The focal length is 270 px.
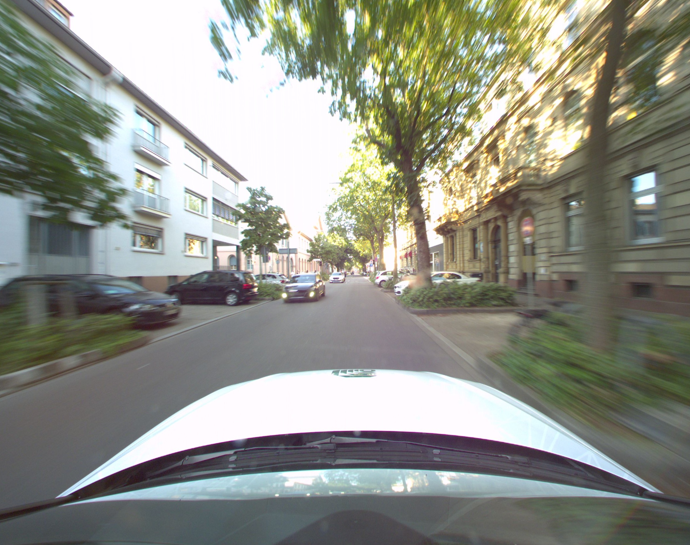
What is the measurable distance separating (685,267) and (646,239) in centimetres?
147

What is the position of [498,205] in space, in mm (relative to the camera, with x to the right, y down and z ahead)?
(7993, -3433, 13694)

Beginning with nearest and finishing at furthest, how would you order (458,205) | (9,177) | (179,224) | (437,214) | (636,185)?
(9,177) → (636,185) → (179,224) → (458,205) → (437,214)

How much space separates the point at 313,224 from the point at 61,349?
64094mm

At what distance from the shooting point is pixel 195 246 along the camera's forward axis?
19.9 meters

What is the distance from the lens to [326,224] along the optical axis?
3138 cm

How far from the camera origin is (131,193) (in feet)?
19.0

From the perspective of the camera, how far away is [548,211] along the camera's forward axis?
11.2 m

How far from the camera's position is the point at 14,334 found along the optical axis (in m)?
5.01

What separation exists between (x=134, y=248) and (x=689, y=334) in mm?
18756

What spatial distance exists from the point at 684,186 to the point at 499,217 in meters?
8.42

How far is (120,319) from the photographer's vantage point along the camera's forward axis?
5.89 meters

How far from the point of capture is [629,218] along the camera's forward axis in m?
8.19

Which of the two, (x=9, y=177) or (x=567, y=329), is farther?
(x=9, y=177)

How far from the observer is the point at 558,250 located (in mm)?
10779

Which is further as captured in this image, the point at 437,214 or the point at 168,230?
the point at 437,214

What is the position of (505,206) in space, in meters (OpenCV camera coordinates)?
(8.33, -3.37, 13.69)

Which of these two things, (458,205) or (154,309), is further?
(458,205)

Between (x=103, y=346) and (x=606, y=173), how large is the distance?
828 centimetres

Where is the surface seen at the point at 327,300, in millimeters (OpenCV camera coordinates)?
(-889, 1405, 13911)

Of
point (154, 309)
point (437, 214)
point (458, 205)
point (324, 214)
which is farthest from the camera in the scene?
point (324, 214)

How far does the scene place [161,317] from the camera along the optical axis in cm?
772

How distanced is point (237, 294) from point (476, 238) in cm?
1634
